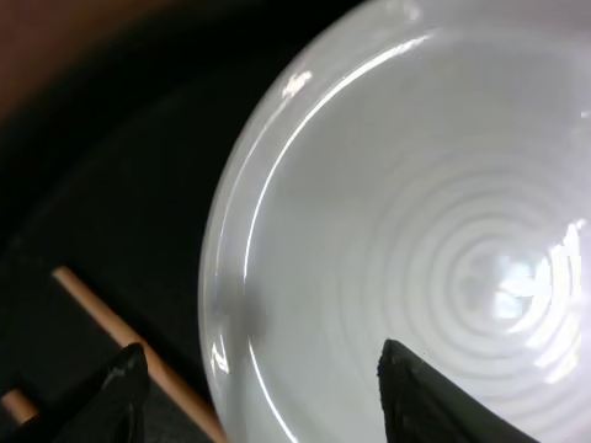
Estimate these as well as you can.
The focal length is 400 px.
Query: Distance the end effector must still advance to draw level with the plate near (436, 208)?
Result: Roughly 46 mm
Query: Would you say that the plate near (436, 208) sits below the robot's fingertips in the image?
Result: No
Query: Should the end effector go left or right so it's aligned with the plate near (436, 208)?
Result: Right
